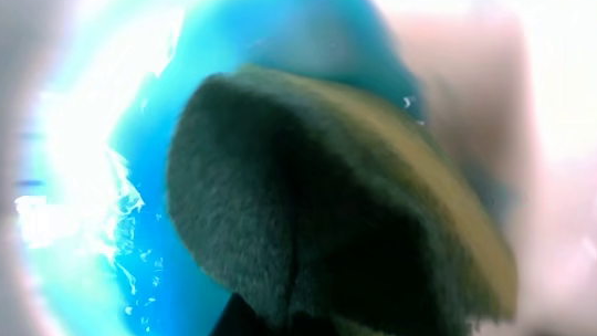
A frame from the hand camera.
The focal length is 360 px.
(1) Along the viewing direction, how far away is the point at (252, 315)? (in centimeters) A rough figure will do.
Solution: Approximately 7 cm.
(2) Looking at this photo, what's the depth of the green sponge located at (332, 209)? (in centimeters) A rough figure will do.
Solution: It's roughly 10 cm from the lens.
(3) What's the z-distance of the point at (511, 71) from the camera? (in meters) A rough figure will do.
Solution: Roughly 0.10 m.
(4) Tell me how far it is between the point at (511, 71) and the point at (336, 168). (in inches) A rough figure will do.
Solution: They're about 2 in apart.
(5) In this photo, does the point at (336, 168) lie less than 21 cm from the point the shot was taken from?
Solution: yes
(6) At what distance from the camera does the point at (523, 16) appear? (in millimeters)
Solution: About 93 mm.
